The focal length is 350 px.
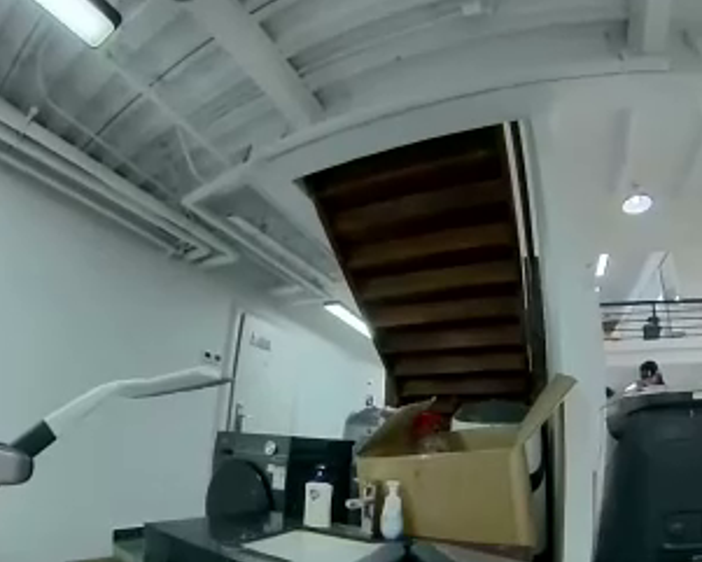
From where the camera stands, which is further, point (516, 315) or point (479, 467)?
point (516, 315)

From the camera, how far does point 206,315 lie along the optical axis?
3089mm

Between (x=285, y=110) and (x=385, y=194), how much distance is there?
80.2 cm

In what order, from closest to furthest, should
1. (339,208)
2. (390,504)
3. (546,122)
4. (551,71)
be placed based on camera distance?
(390,504), (551,71), (546,122), (339,208)

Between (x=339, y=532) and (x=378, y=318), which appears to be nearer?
(x=339, y=532)

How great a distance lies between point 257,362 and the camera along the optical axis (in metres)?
3.456

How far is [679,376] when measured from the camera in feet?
13.041

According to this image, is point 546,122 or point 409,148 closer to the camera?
point 546,122

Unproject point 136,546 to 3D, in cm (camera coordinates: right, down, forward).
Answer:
(-151.7, 162.8, 177.6)

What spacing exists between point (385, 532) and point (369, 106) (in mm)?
1814

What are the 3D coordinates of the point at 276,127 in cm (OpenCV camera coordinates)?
(-45.2, -92.5, 215.6)

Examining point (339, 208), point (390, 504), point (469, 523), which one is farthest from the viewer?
point (339, 208)

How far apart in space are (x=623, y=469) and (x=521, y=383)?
173.1cm

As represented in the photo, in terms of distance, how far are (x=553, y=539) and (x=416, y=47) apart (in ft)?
8.297

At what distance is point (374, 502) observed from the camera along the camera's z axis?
3.035 ft

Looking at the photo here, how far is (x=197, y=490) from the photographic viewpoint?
8.251 feet

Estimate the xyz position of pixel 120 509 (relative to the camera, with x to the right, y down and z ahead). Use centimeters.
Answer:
(-169.2, 145.8, 195.6)

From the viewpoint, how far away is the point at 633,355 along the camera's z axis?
4.517m

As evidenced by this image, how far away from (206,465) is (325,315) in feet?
7.674

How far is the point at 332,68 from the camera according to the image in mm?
1784

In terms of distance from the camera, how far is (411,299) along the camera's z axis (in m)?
2.649

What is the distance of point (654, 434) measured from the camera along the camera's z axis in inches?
33.52

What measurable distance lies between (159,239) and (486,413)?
262.7 cm
